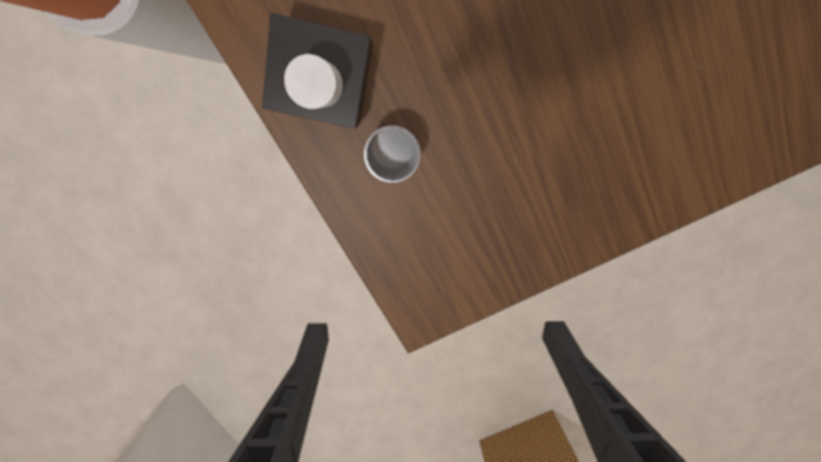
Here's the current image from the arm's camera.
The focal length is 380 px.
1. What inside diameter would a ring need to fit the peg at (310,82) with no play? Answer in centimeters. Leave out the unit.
3
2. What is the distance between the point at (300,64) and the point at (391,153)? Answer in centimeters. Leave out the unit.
12
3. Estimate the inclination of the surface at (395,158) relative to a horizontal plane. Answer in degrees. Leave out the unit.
0
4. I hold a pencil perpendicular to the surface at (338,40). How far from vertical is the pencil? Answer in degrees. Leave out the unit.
0
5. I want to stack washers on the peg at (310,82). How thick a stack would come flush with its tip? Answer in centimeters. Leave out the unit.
4
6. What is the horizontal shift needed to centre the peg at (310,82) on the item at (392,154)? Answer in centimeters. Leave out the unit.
8
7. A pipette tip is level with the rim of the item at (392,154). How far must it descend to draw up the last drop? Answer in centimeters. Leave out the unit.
4
